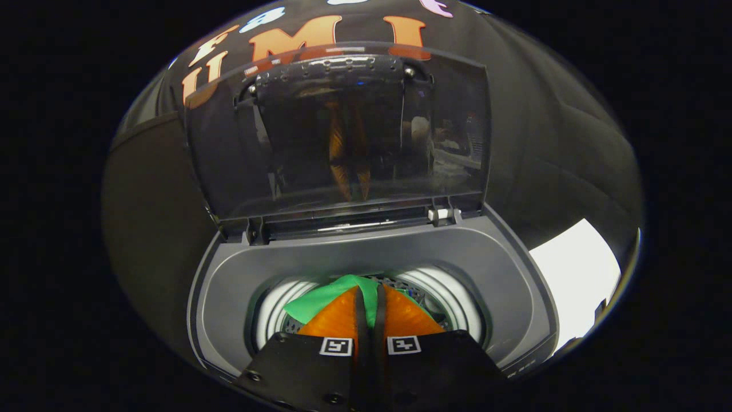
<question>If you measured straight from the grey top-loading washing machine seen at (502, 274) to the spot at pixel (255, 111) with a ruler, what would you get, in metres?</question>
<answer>0.338</answer>
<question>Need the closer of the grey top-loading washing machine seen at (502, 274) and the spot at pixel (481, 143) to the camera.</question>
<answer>grey top-loading washing machine seen at (502, 274)</answer>
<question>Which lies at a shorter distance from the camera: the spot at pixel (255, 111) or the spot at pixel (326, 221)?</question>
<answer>spot at pixel (255, 111)</answer>
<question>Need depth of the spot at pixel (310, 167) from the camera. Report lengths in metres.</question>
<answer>0.200</answer>
